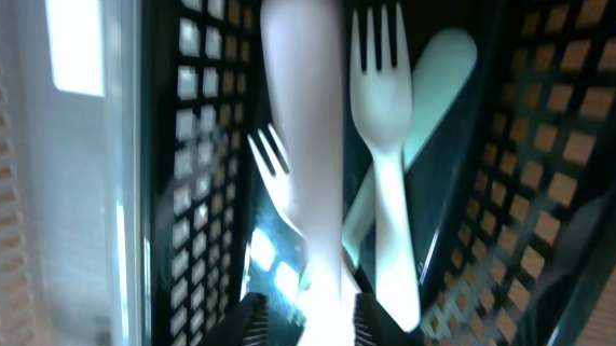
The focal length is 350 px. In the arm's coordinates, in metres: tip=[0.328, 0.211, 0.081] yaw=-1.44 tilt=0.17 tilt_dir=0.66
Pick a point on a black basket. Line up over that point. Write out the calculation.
Black basket: pixel (531, 178)
Spot straight below the gripper: (321, 232)
Error right in the image ≈ 0.071 m
Error up in the image ≈ 0.032 m
Image right, in the arm's axes = (cos(yaw), sin(yaw)) = (cos(-1.44), sin(-1.44)) = (0.130, -0.991)
Image up, in the arm's axes = (-sin(yaw), cos(yaw)) = (0.991, 0.130)
Move = error right × image right + error up × image up = 0.071 × (0.130, -0.991) + 0.032 × (0.991, 0.130) = (0.041, -0.066) m
Goal = tip + move = (0.328, 0.211) + (0.041, -0.066) = (0.369, 0.145) m
Length of the move = √(0.041² + (-0.066)²) = 0.078 m
Already lined up (within 0.02 m)? 0.078 ≥ 0.02, so no
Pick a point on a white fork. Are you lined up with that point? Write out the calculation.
White fork: pixel (380, 86)
Spot straight below the gripper: (321, 232)
Error right in the image ≈ 0.022 m
Error up in the image ≈ 0.062 m
Image right, in the arm's axes = (cos(yaw), sin(yaw)) = (cos(-1.44), sin(-1.44)) = (0.130, -0.991)
Image up, in the arm's axes = (-sin(yaw), cos(yaw)) = (0.991, 0.130)
Move = error right × image right + error up × image up = 0.022 × (0.130, -0.991) + 0.062 × (0.991, 0.130) = (0.064, -0.014) m
Goal = tip + move = (0.328, 0.211) + (0.064, -0.014) = (0.392, 0.197) m
Length of the move = √(0.064² + (-0.014)²) = 0.066 m
Lined up (within 0.02 m)? 0.066 ≥ 0.02, so no
